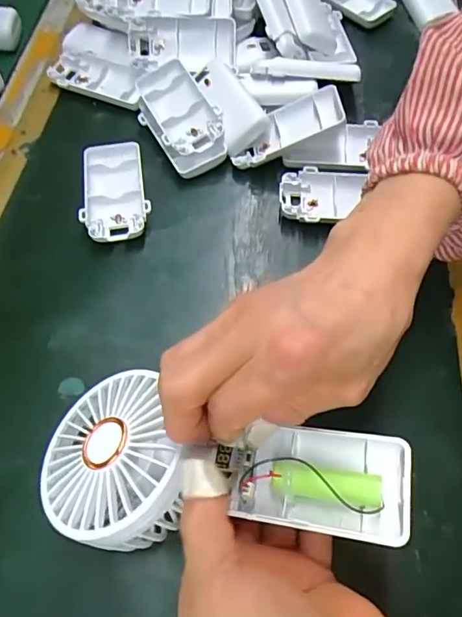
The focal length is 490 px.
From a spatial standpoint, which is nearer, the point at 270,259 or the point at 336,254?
the point at 336,254

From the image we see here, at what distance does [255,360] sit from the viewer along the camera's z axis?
190 mm

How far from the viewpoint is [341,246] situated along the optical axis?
0.231 m

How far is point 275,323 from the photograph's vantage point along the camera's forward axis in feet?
0.627

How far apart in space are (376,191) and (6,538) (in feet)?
0.902

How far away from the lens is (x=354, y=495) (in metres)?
0.208

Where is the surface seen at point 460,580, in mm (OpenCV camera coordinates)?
(122, 145, 259)

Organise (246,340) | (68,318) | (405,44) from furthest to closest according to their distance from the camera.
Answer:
(405,44), (68,318), (246,340)

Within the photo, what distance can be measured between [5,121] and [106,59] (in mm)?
110

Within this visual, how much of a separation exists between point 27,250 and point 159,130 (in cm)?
14.6

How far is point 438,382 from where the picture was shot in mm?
323

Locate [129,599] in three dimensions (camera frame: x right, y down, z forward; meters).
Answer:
(-0.055, 0.156, 0.261)

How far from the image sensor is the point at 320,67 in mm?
415

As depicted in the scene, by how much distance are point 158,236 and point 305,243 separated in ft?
0.377

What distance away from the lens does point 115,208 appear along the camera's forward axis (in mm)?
380

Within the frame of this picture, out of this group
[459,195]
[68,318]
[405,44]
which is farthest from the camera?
[405,44]

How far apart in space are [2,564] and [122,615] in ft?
0.238

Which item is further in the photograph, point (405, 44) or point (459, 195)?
point (405, 44)

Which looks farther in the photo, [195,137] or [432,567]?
[195,137]

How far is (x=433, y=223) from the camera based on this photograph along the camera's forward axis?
217 mm

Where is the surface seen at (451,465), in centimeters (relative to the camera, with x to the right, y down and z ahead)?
(13.3, 9.5, 29.3)

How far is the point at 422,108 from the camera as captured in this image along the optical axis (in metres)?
0.229

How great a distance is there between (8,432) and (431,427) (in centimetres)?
26.5
